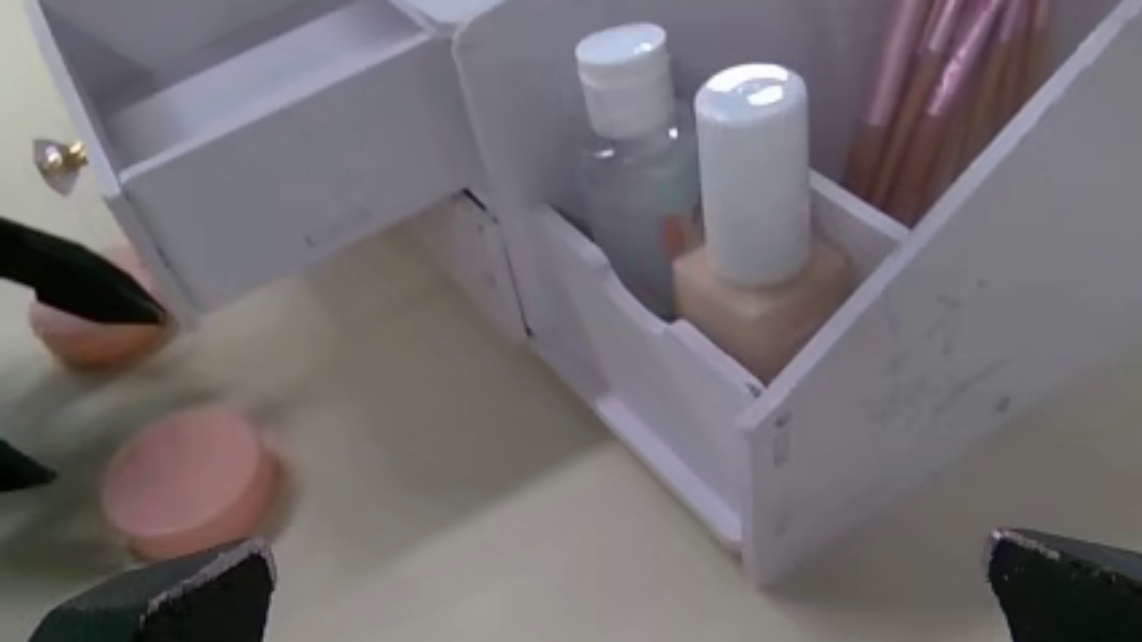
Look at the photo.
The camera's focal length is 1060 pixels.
To bring the bottle located at (640, 162) to the organizer located at (302, 122), is the motion to the right or to the left in the image? Answer in JSON.
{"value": "left"}

Is the cap located at (756, 175) narrow enough to go between the gripper's fingers at their full opening of 1 cm? Answer in JSON.
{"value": false}

Across the image, toward the cap located at (756, 175), which way does the organizer located at (302, 122) need to go? Left or right? Answer in JSON.
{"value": "right"}

